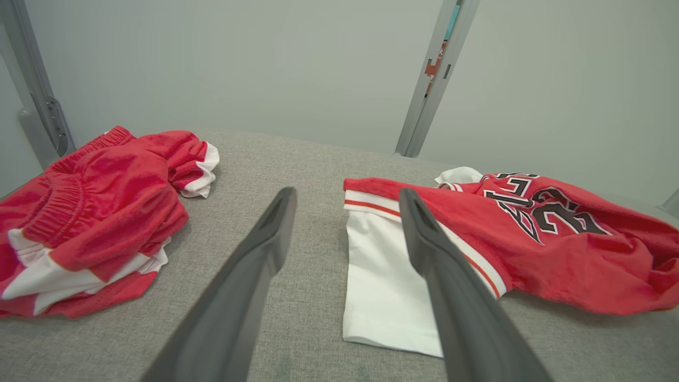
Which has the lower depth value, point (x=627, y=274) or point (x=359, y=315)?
point (x=359, y=315)
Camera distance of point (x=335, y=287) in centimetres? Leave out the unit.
20.6
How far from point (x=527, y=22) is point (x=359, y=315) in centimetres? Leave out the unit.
74.8
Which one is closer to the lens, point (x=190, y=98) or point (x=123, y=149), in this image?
point (x=123, y=149)
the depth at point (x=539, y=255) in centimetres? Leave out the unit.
20.3
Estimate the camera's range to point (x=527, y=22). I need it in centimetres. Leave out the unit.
58.4
